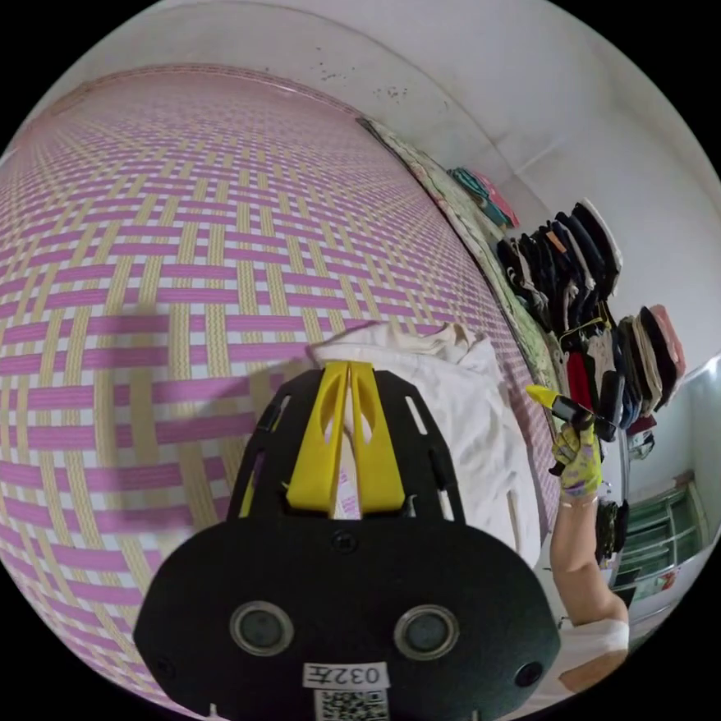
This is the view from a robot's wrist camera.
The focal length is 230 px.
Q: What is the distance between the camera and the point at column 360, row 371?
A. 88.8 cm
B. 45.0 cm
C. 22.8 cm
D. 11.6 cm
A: D
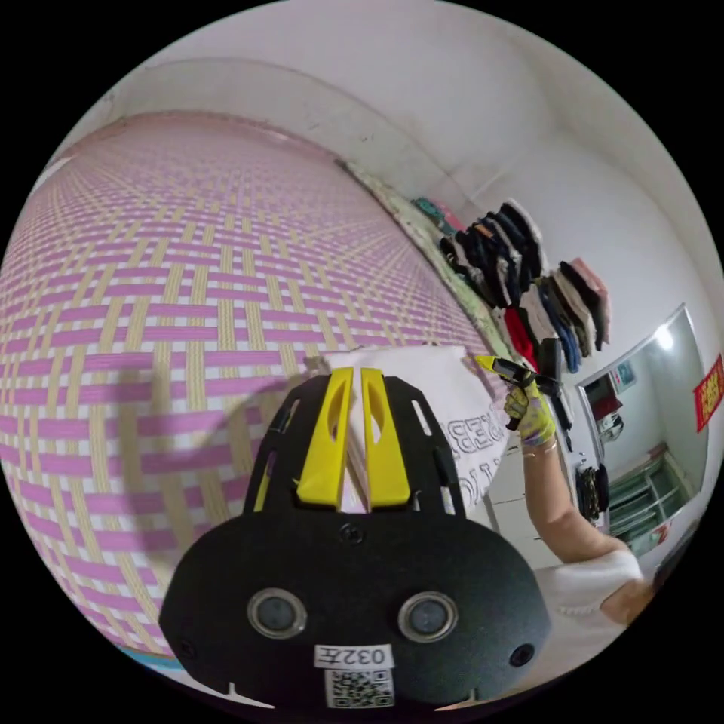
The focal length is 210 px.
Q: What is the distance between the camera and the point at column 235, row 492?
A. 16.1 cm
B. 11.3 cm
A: B
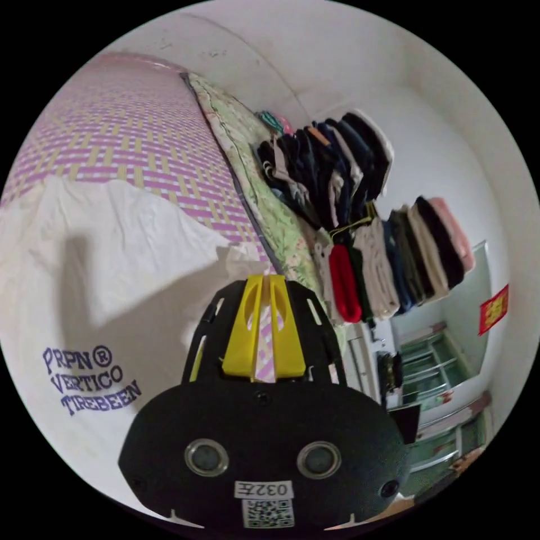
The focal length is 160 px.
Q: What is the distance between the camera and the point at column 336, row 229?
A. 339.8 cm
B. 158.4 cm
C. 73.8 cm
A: C
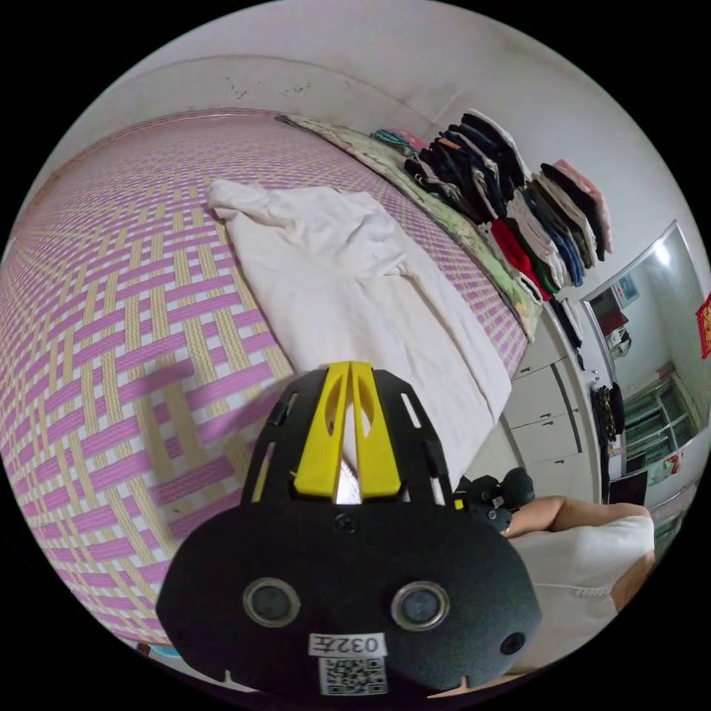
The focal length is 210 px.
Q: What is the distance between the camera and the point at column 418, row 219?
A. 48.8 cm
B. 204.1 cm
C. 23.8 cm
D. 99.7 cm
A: A
